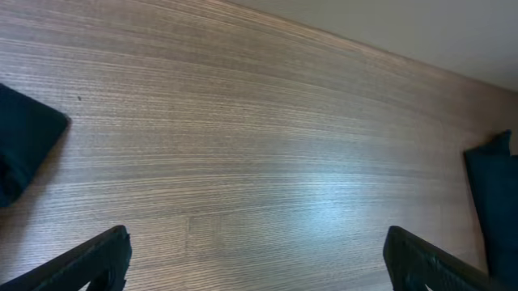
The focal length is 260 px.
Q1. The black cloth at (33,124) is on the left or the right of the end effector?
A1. left

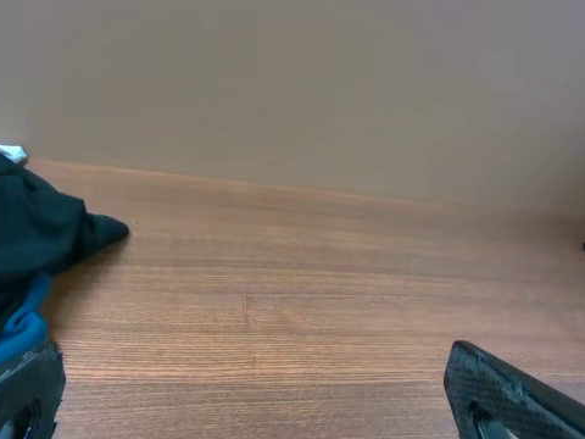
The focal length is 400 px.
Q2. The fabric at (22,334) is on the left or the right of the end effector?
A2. left

